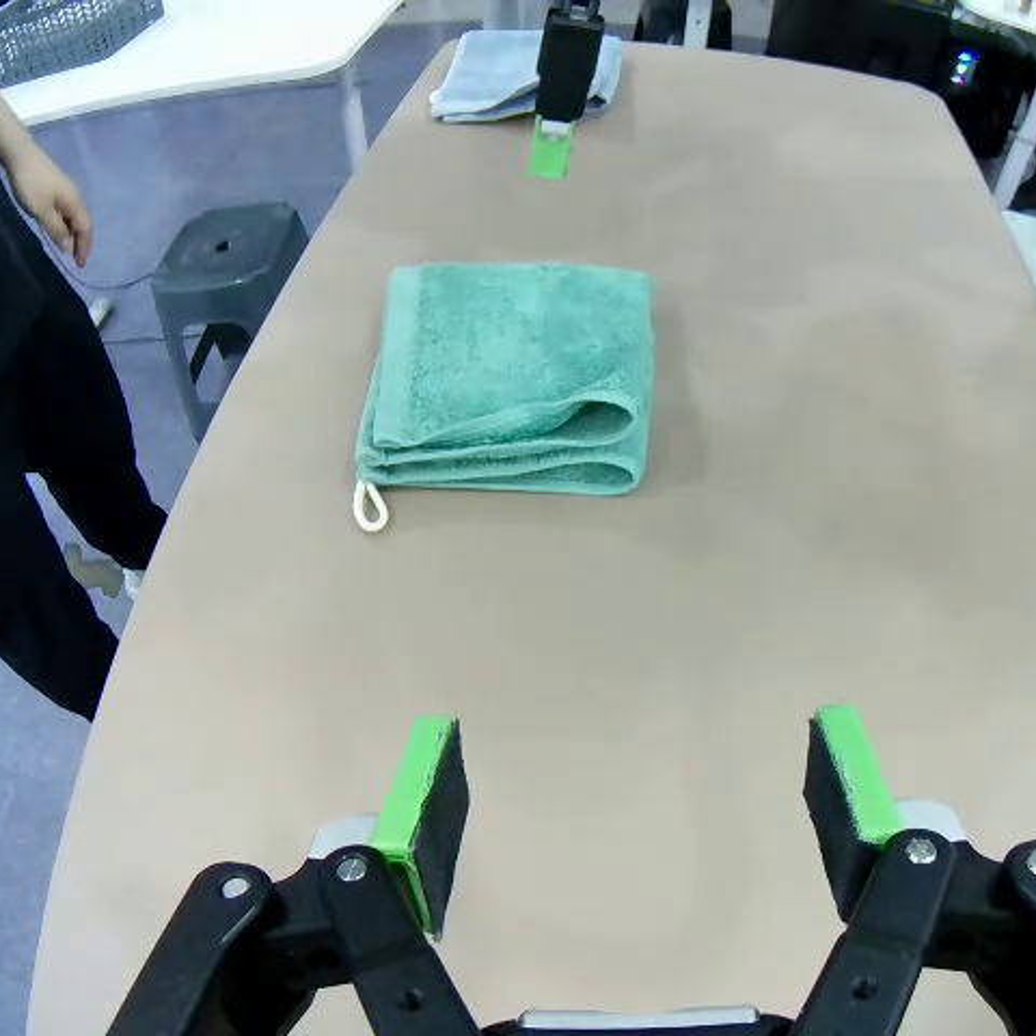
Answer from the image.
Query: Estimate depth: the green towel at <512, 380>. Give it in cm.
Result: About 45.9 centimetres from the camera.
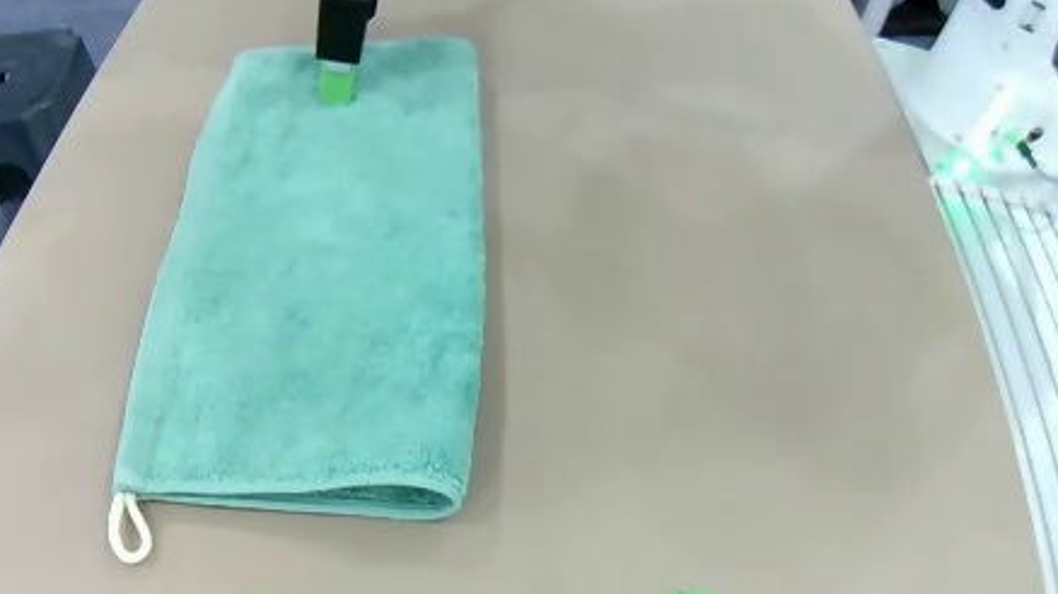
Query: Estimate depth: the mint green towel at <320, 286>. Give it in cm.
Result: About 46.0 centimetres from the camera.
